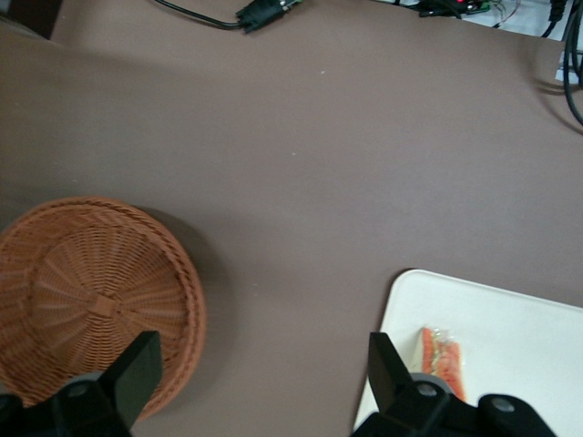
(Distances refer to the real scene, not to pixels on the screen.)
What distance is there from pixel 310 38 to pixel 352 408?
0.503 metres

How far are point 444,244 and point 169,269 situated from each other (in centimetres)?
36.7

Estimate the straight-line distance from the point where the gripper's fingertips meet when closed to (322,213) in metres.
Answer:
0.320

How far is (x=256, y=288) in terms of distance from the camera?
0.482 meters

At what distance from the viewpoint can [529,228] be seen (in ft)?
1.525

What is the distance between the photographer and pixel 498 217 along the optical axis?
0.465 metres

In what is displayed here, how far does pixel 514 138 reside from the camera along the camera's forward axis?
45.9 centimetres

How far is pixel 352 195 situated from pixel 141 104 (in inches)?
12.16

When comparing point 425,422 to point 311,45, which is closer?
point 425,422

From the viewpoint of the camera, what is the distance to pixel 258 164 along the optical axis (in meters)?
0.472

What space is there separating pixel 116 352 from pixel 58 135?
30.7cm

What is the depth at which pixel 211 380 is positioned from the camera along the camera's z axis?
49.1 cm

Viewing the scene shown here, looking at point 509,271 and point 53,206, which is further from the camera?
point 509,271

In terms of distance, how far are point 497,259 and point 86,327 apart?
0.560m

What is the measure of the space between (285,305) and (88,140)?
349 mm

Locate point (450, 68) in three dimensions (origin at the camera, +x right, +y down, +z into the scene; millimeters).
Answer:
(204, -201, 457)

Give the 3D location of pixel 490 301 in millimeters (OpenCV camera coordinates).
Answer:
(263, 105, 470)

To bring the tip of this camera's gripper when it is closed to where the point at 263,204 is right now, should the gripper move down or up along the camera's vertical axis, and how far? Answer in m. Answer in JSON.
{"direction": "up", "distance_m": 0.078}

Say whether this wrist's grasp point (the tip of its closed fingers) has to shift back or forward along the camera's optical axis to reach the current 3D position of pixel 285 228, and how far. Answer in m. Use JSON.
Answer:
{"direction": "forward", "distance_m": 0.312}

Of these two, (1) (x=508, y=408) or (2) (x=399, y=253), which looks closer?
(1) (x=508, y=408)

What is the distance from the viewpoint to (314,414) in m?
0.490

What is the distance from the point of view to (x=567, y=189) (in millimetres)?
460

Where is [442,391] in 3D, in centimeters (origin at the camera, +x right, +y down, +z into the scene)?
(4.3, 4.9, 10.2)

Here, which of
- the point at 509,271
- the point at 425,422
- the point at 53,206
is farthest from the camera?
the point at 509,271

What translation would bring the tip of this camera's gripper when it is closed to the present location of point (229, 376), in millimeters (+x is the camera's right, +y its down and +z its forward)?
(-78, 161, 327)

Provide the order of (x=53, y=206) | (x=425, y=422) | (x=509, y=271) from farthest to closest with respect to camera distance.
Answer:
(x=509, y=271) > (x=53, y=206) > (x=425, y=422)

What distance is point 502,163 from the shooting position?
461 millimetres
